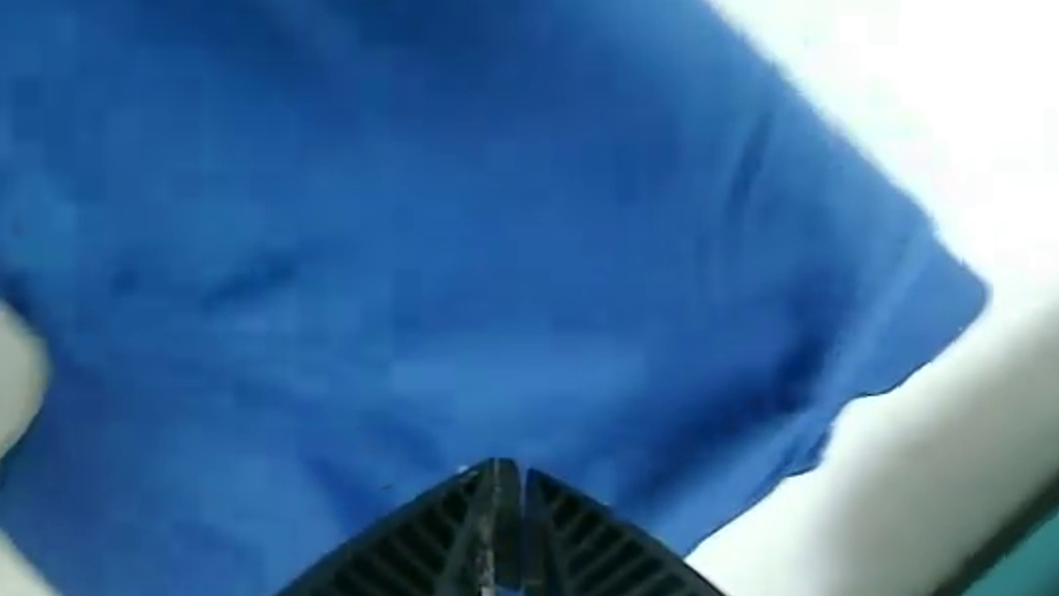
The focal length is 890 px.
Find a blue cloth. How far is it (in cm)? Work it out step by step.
Position in the image: (412, 187)
Endpoints: (5, 299), (795, 89)
Size in pixels = √((795 - 5)² + (299 - 89)²) = 817 px
Real size ≈ 17.9 cm
Distance = focal length · real size / size in pixels = 890 · 17.9 / 817 = 19.5 cm
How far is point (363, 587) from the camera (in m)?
0.102
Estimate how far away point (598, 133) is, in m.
0.195
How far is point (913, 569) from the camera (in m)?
0.226
